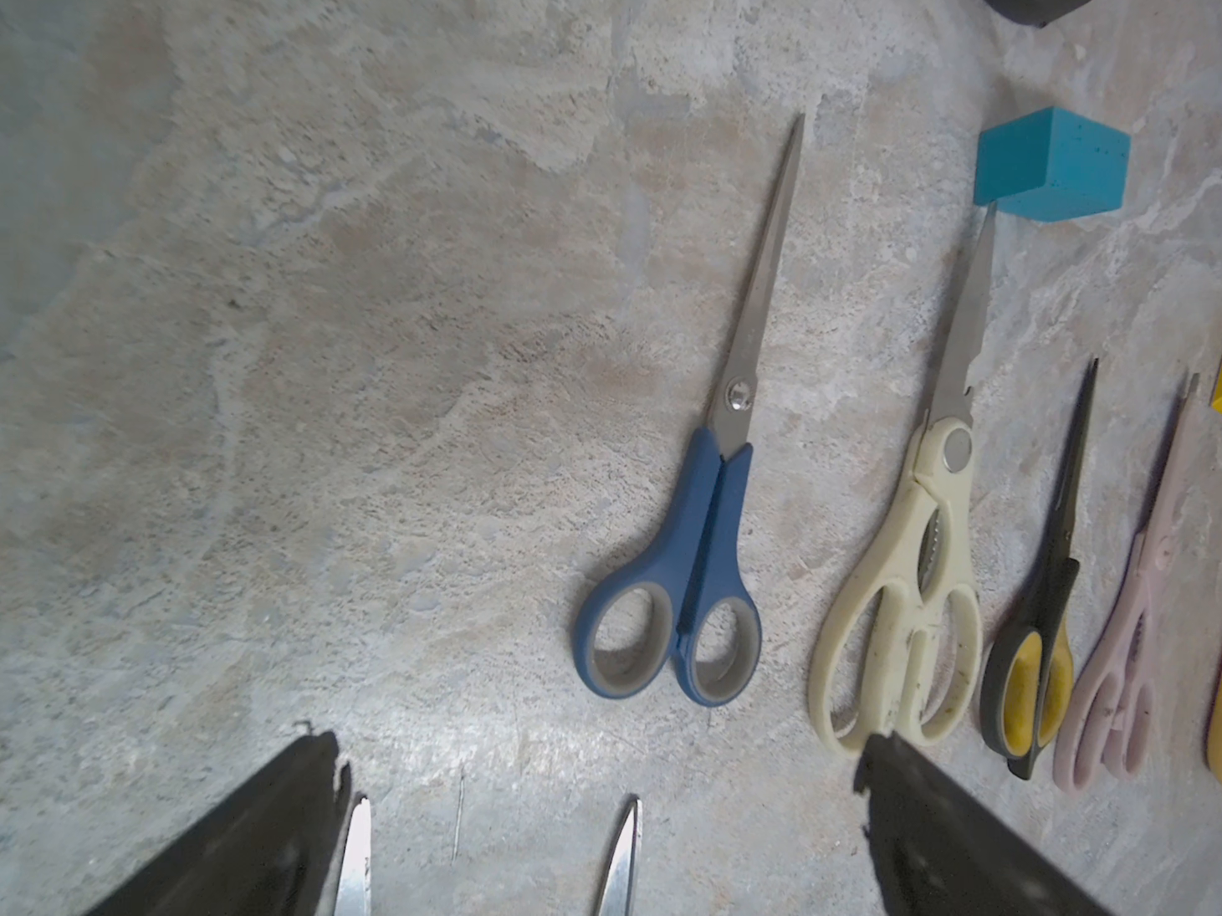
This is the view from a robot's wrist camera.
If a scanner bar swept this photo starting at its right side, which would it pass over sooner, the dark blue scissors or the teal block near x=1052, y=161?

The teal block

Suppose the picture is mirrored left-to-right. Is the broad bright blade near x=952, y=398 then to the left or right of the dark blue scissors?

Left

If you crop this photo from the top edge downward, is the dark blue scissors the last of the two to be cut away, compared with the broad bright blade?

Yes

With a gradient filter shading the upper part of the frame, which of the dark blue scissors or the broad bright blade receives heavier shading?

The broad bright blade

